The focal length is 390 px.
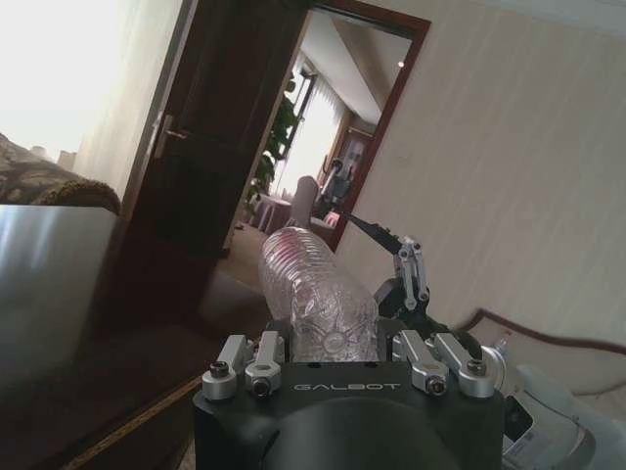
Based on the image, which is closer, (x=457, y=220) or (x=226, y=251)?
(x=457, y=220)

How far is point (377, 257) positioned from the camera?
92.83 inches

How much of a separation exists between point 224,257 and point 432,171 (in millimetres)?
1824

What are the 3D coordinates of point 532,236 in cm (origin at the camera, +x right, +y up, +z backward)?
(123.7, 1.1, -215.3)

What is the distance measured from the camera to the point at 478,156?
7.300 ft

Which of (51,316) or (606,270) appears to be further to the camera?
(606,270)

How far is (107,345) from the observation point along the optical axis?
0.387 meters

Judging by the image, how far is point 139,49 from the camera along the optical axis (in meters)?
1.979

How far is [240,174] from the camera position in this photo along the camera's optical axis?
2.629 m

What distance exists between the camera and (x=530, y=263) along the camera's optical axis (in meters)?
2.164

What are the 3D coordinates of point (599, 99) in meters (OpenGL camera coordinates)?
(1.515, 0.738, -2.015)

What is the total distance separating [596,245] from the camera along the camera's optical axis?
2056 mm

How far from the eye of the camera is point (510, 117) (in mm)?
2160

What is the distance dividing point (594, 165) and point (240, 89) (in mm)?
2032

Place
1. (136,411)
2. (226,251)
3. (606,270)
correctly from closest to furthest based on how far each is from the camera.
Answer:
(136,411), (606,270), (226,251)

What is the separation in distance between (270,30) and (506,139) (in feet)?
5.028

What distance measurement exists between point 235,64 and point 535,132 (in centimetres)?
173.5

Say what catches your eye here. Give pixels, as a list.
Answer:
- bottle (318, 295)
